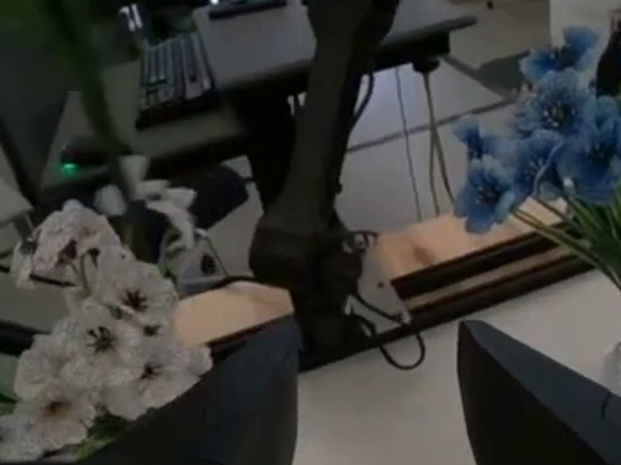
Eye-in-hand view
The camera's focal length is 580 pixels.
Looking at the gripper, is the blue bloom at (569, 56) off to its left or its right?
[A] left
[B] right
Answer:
[B]
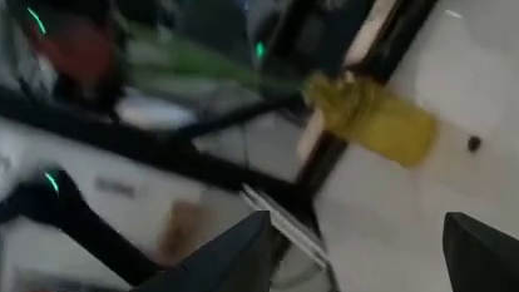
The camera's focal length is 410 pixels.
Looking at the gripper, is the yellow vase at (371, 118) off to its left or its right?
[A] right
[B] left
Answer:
[A]
